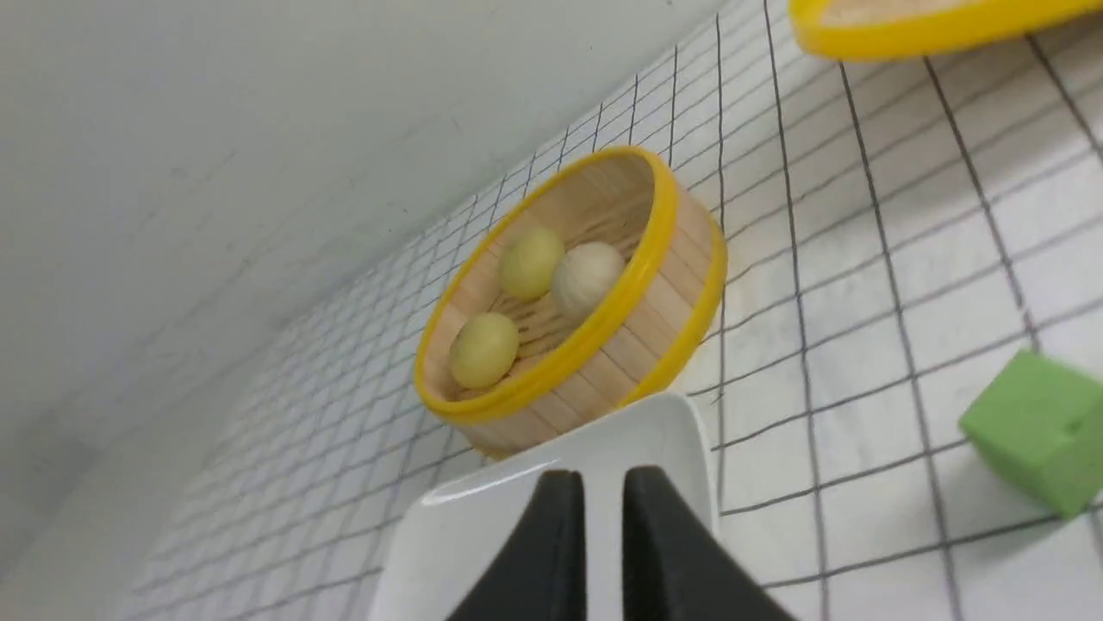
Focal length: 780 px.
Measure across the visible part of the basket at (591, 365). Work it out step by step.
Actual span: about 19.9 cm
Edges: (451, 424), (696, 200)
Span in the image = sqrt((696 - 451)^2 + (424 - 200)^2) = 332 px
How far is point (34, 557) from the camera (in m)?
1.221
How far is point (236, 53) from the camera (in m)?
0.798
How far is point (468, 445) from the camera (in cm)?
55.4
